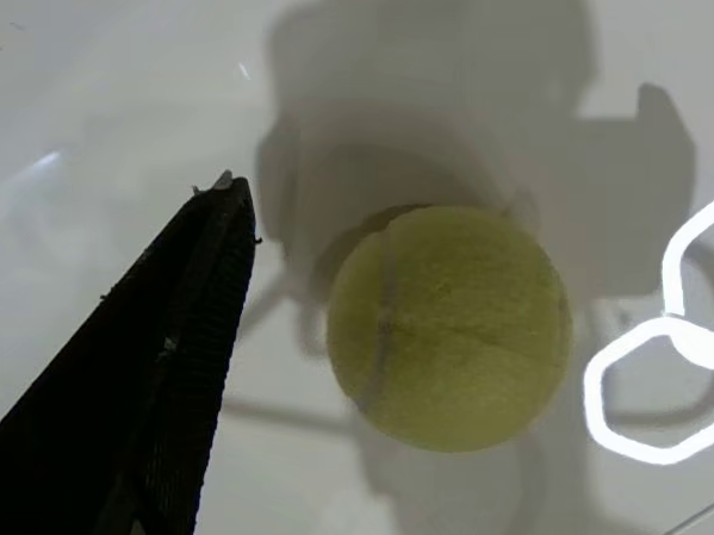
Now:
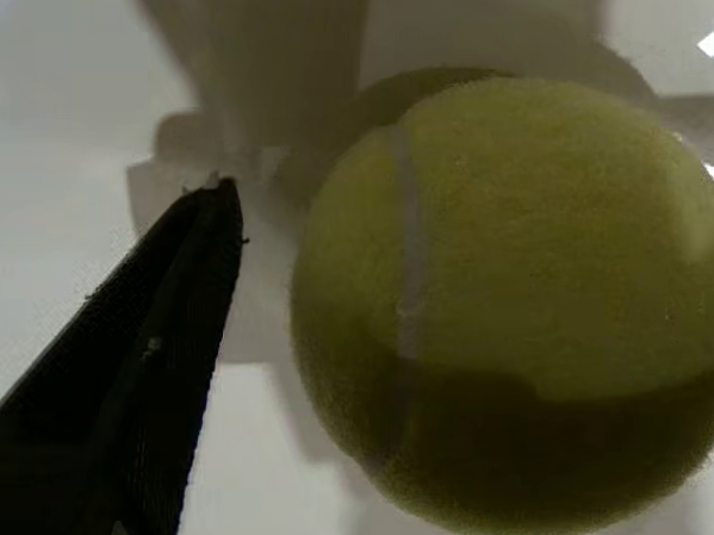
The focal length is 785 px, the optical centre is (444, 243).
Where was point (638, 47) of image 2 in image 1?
[526, 196]
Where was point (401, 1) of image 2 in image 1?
[392, 171]
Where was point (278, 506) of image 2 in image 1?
[306, 505]
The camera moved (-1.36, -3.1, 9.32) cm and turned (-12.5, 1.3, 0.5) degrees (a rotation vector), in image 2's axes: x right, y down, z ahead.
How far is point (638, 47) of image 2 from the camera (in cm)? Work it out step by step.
Same point in image 1: (526, 196)
Lens distortion: small
Without the rotation = (526, 196) rotated by (12.5, -1.3, -0.5) degrees = (510, 19)
Disparity in x = 510 - 638 = -128 px
Pixels from centre = 510 - 444 = 66 px
Depth = (focal length * move right - pixels from centre * move ahead) / disparity = (785 * (-1.36) - 66 * 9.32) / (-128) = (-1067.6 - 615.12) / (-128) = -1682.72 / (-128) = 13.1 cm
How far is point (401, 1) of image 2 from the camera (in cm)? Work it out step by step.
Same point in image 1: (392, 171)
Lens distortion: small
Without the rotation = (392, 171) rotated by (12.5, -1.3, -0.5) degrees = (370, -8)
Disparity in x = 370 - 401 = -31 px
Pixels from centre = 370 - 444 = -74 px
Depth = (focal length * move right - pixels from centre * move ahead) / disparity = (785 * (-1.36) - (-74) * 9.32) / (-31) = (-1067.6 - (-689.68)) / (-31) = -377.92 / (-31) = 12.2 cm
